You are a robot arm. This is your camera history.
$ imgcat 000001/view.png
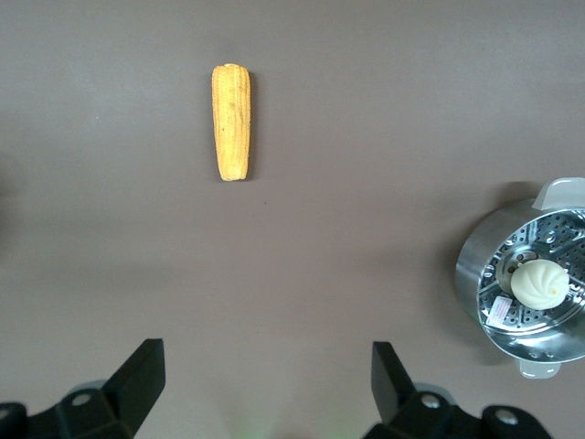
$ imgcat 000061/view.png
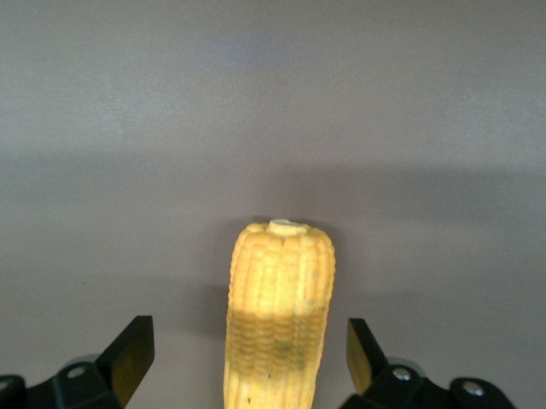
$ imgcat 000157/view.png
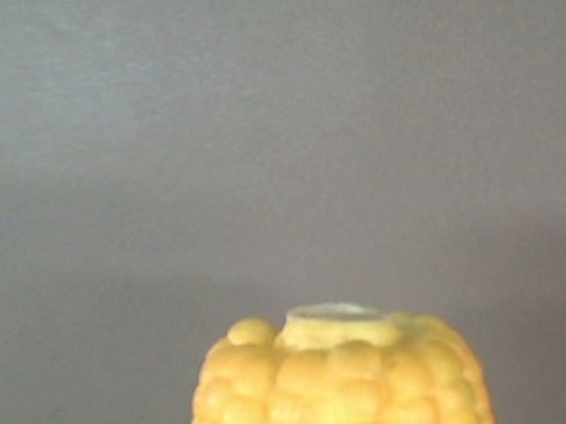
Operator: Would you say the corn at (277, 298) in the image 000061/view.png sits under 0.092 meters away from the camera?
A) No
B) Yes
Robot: A) No
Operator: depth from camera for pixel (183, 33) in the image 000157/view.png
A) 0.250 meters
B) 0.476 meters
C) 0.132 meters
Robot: A) 0.250 meters
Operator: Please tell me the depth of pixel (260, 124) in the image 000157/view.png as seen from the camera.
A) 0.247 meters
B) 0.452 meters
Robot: A) 0.247 meters
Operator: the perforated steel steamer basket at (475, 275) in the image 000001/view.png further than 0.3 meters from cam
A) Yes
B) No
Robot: A) Yes
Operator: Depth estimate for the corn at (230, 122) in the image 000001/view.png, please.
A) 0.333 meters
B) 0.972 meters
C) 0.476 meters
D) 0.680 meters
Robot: C) 0.476 meters
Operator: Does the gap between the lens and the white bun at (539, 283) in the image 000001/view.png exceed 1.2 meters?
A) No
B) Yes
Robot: A) No
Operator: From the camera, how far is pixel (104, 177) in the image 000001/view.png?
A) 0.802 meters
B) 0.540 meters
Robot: B) 0.540 meters
